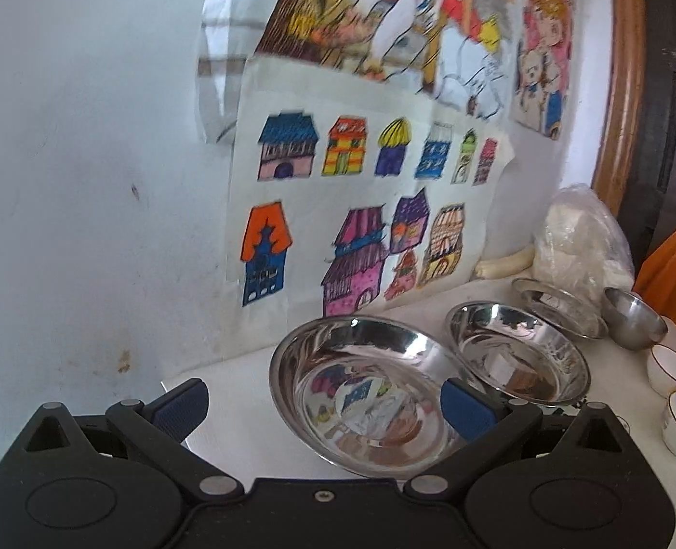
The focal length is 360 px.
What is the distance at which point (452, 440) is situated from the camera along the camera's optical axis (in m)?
0.241

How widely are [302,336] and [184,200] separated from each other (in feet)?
0.446

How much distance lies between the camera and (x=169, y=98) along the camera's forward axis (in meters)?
0.176

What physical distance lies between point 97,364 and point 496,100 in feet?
1.621

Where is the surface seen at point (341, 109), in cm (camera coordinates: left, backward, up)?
(-0.4, -25.6, 12.7)

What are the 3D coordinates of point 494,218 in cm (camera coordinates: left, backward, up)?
(-23.2, -49.5, 8.5)

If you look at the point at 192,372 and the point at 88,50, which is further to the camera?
the point at 192,372

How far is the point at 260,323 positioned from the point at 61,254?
0.171 metres

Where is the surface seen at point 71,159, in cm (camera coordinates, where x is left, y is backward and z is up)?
(14.7, -15.3, 6.7)

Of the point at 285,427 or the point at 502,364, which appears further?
the point at 502,364

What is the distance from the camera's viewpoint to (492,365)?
0.320 meters

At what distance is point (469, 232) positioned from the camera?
460 millimetres

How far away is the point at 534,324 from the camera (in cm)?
36.7

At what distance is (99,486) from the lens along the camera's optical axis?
47mm

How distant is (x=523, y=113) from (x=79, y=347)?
1.906 ft

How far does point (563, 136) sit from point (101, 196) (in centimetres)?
75.5

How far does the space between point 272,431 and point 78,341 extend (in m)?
0.151

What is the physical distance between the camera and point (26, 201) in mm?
142

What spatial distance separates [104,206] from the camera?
17.8 cm

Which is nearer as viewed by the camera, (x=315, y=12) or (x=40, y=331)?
(x=40, y=331)

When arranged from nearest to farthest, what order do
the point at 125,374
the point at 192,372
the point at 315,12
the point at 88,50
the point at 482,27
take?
1. the point at 88,50
2. the point at 315,12
3. the point at 125,374
4. the point at 192,372
5. the point at 482,27

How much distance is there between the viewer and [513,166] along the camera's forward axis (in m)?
0.477

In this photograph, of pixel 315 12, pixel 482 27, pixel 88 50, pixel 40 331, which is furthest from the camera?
pixel 482 27
